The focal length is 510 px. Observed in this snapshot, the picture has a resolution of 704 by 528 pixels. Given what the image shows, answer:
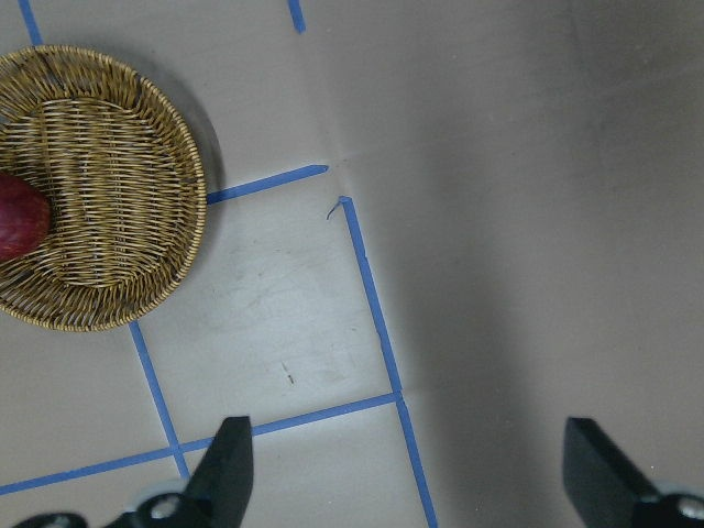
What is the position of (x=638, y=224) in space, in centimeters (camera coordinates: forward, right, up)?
(47.7, 26.4, 3.6)

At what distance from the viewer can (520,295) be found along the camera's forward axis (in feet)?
1.60

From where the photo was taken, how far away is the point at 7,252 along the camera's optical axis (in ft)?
1.42

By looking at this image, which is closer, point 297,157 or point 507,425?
point 297,157

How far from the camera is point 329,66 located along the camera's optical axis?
461 millimetres

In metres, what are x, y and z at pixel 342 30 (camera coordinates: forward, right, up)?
(0.456, -0.013, 0.209)

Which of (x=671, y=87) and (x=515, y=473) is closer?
(x=671, y=87)

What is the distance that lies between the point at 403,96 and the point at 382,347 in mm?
237

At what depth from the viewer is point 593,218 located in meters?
0.48

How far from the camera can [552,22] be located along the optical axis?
1.489 ft

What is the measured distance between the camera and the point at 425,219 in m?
0.48

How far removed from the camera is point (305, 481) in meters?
0.52

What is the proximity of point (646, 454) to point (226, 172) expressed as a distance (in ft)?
1.63

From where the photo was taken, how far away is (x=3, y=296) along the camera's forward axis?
0.47 meters

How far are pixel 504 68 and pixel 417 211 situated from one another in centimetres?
15.0

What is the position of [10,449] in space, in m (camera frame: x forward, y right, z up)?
(0.515, -0.353, -0.190)

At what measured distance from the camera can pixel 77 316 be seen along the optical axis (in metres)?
0.47

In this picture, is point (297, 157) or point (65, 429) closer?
point (297, 157)

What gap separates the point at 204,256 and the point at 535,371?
33.9 cm

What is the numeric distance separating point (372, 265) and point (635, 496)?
381 mm

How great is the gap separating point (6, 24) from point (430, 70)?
1.273ft
